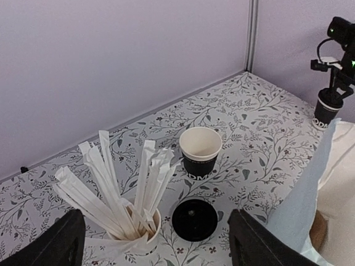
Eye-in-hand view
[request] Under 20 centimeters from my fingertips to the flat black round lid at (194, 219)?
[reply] no
